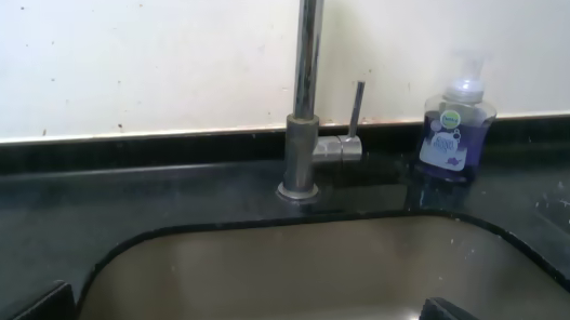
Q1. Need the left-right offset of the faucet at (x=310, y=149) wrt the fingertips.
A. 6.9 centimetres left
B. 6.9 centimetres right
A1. B

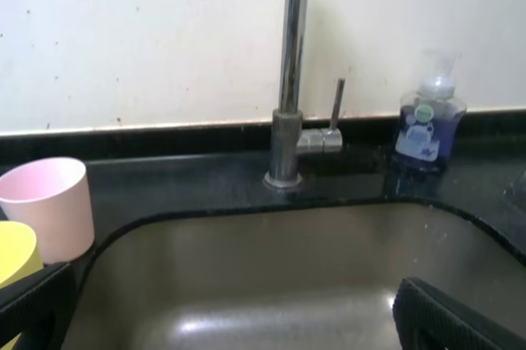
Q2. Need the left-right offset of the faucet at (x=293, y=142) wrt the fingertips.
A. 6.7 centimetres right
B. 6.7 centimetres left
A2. A

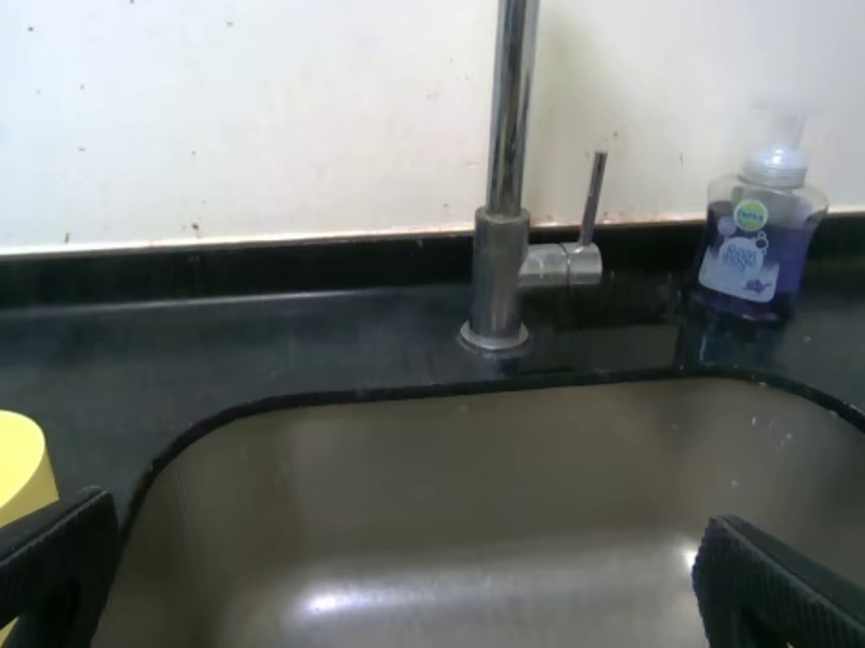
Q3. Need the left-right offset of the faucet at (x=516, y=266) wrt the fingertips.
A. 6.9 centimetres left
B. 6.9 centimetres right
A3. B

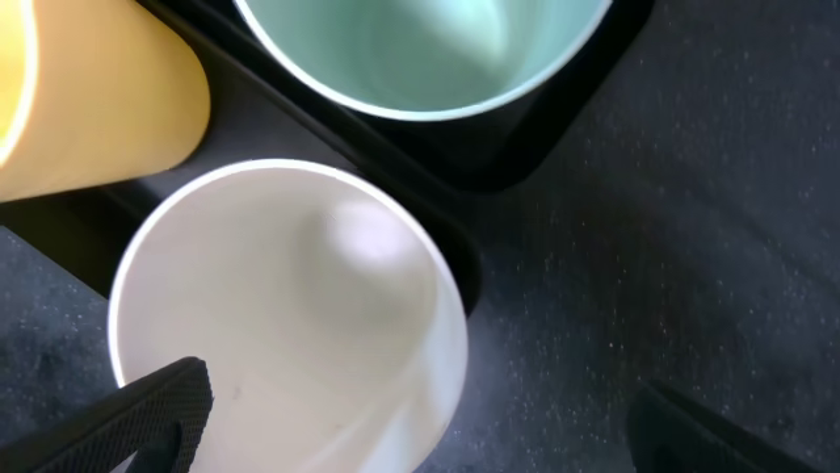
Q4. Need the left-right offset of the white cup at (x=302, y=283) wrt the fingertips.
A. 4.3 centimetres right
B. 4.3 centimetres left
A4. B

